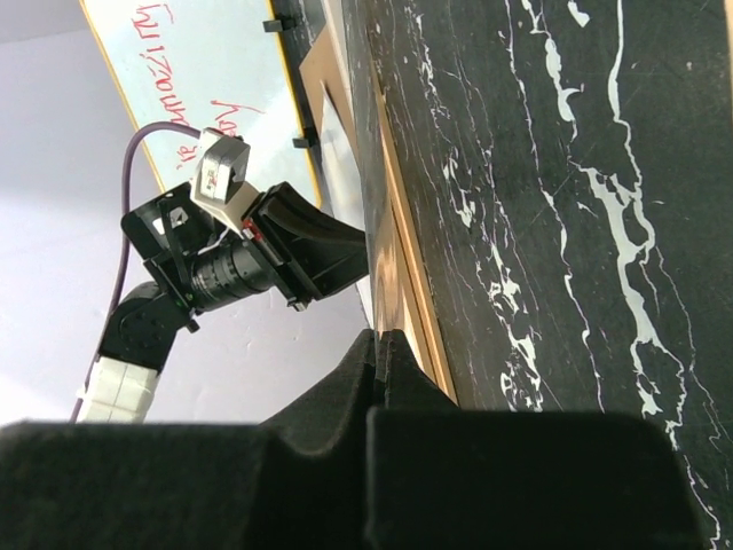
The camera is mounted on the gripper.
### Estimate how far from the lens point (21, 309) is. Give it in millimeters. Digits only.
831

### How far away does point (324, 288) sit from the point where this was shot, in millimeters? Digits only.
443

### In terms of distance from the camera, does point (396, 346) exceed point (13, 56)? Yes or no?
No.

